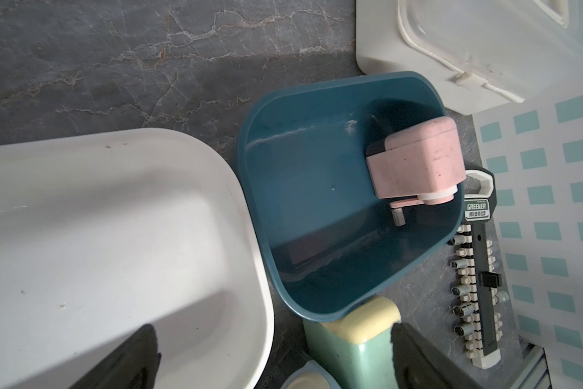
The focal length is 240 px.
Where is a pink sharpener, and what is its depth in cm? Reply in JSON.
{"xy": [420, 170], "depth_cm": 22.9}
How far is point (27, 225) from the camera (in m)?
0.153
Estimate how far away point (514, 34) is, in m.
0.233
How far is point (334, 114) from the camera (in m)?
0.259
